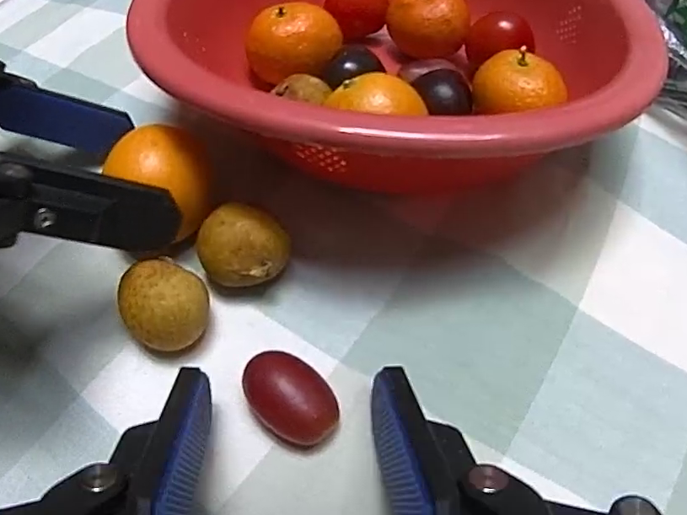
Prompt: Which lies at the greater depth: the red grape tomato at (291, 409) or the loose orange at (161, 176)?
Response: I think the loose orange.

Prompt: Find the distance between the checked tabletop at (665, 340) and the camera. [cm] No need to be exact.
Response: It's roughly 13 centimeters from the lens.

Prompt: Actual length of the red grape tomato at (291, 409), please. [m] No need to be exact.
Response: Roughly 0.03 meters.

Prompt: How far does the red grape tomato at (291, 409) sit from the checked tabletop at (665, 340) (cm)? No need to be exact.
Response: It's about 12 centimeters.

